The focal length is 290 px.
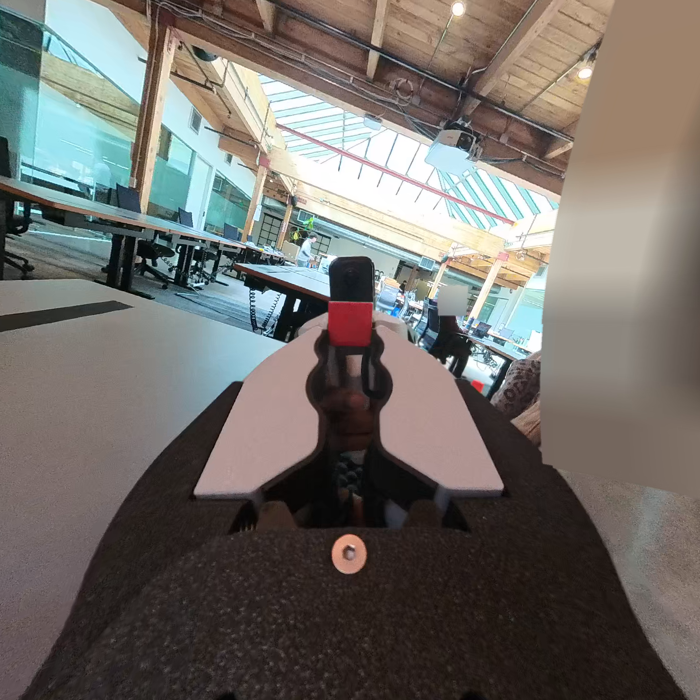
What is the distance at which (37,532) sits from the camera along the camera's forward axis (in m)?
0.194

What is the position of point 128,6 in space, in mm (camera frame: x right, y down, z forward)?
(-2484, -3849, 3293)

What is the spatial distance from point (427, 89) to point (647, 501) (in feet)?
15.052

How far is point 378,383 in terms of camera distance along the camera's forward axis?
10.7 centimetres

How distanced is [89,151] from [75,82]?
0.774m

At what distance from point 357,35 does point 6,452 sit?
459.7 centimetres

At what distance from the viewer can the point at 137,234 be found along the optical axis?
245.7cm

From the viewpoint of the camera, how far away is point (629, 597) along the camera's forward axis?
16.4cm

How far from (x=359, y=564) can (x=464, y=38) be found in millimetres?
4281

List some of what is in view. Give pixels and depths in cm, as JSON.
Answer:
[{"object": "red cube", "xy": [349, 323], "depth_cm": 13.1}]

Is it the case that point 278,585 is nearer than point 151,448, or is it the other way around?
point 278,585

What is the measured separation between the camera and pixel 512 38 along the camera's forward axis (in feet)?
8.597

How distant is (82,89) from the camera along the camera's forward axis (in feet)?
13.023

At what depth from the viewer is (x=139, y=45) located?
4273mm

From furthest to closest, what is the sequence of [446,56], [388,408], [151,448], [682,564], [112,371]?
[446,56], [112,371], [151,448], [682,564], [388,408]

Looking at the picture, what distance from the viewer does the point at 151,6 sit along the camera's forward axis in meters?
3.264

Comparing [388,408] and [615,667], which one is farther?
[388,408]

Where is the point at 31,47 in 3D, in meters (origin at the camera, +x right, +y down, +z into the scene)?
(-3.814, -3.618, 3.517)
